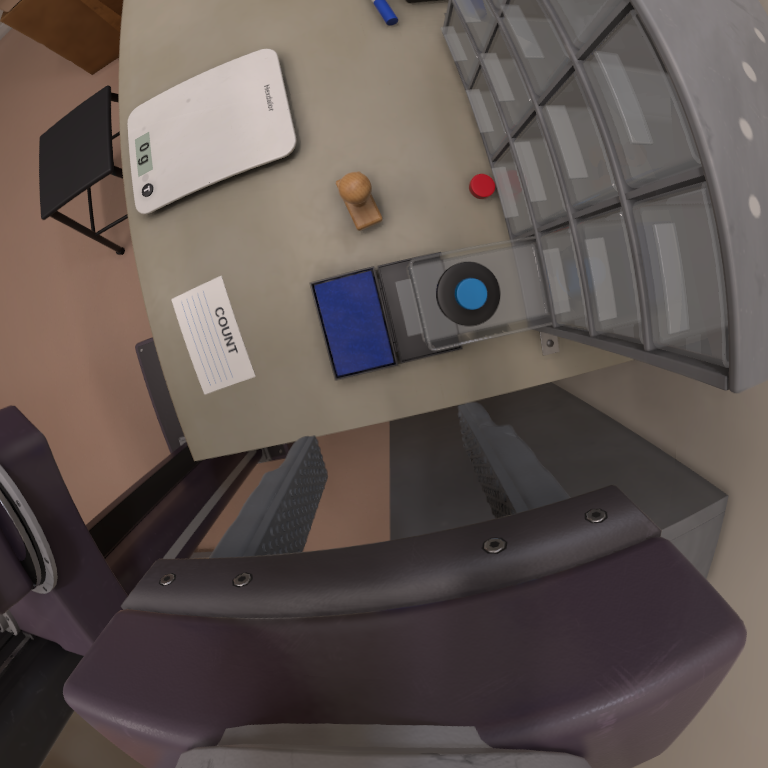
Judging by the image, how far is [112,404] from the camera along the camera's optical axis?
1.232 meters

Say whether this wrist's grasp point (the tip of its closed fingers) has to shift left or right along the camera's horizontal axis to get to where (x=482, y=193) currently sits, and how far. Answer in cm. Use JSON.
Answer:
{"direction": "right", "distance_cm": 10.4}

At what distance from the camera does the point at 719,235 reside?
4.24 inches

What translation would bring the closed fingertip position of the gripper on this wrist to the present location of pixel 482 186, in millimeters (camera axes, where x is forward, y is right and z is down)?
(179, 104, -245)

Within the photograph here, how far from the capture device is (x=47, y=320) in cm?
115.1

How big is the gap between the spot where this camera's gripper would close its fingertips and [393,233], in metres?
0.282

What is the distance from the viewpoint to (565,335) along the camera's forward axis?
1.020 ft

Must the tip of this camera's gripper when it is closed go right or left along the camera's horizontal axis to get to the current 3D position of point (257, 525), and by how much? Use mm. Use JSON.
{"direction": "left", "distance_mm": 43}

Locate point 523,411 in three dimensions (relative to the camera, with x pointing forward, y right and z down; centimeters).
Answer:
(74.9, 29.2, 5.8)

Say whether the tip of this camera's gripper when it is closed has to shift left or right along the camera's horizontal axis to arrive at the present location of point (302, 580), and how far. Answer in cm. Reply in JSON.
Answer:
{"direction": "left", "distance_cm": 1.9}

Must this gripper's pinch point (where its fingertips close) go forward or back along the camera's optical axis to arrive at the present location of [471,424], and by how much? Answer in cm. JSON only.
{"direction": "back", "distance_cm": 3.3}

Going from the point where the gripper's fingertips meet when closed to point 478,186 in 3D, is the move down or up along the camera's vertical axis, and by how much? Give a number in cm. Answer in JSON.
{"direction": "up", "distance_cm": 24.5}

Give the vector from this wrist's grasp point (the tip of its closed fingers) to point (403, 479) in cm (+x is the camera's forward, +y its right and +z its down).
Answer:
(41.9, 2.9, 12.8)

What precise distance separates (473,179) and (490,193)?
0.024 metres

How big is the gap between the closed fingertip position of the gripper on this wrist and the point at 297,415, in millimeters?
276

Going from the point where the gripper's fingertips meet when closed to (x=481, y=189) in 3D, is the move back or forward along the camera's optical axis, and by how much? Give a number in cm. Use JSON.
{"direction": "forward", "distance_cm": 18.0}

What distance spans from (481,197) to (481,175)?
26mm

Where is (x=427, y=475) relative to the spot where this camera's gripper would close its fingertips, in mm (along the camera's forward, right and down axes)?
(412, 67, 120)

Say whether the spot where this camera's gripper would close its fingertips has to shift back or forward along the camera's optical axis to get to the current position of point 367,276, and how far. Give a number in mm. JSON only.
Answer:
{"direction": "forward", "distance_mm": 201}

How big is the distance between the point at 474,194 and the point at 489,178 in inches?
1.02
